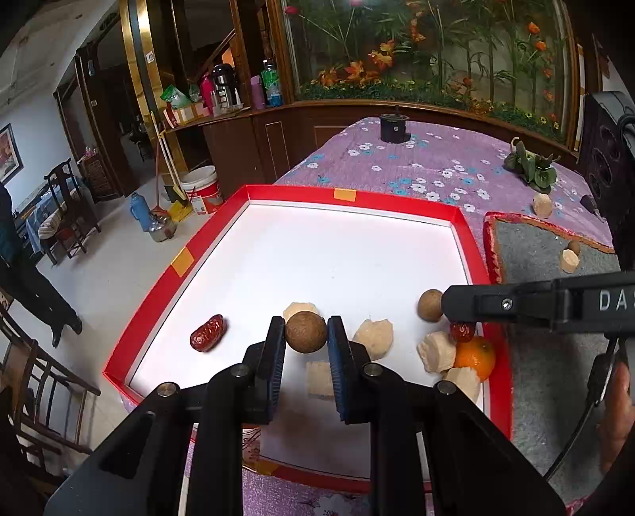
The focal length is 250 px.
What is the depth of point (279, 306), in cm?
18.7
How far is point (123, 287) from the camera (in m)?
1.39
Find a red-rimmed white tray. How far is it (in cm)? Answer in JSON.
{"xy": [349, 197], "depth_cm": 26.7}
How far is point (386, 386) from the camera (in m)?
0.07
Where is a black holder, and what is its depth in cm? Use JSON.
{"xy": [393, 127], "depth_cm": 45.6}
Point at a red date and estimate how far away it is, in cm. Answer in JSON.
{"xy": [461, 330], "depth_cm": 10.7}
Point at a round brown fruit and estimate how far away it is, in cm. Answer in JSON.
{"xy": [306, 332], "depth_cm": 11.0}
